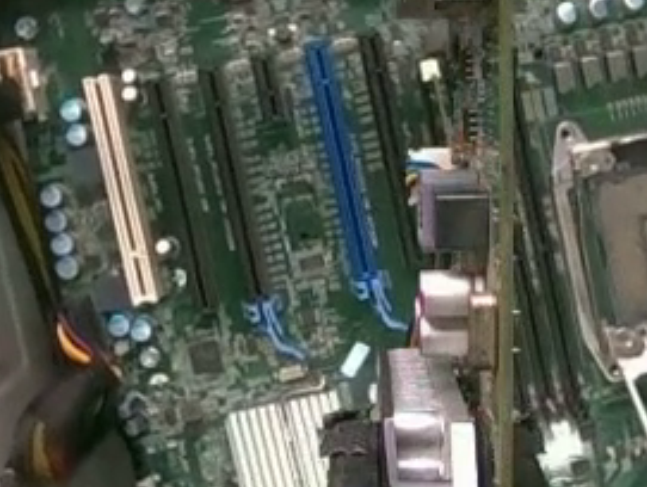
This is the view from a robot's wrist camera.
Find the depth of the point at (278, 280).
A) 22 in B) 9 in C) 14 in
C
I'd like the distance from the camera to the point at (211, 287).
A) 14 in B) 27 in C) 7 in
A
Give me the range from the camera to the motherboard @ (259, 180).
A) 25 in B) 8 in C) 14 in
C
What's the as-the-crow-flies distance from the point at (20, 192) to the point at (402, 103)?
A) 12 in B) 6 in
B
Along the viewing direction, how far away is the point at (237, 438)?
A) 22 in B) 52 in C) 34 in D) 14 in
D
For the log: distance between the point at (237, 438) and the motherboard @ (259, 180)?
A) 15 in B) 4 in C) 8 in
B
